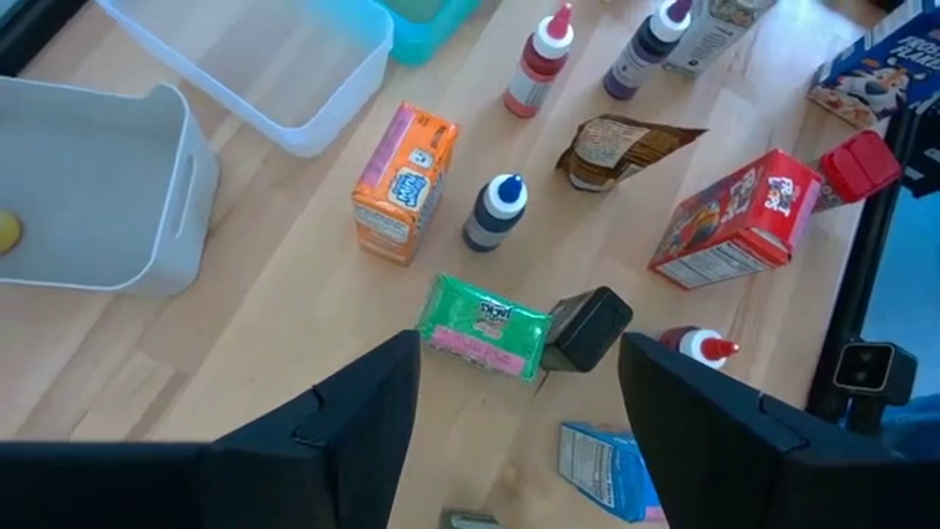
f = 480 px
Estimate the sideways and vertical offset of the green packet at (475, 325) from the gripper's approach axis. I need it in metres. left by 0.010 m; down by 0.064 m
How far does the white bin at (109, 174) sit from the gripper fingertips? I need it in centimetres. 39.7 cm
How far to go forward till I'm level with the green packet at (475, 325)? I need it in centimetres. 14.1 cm
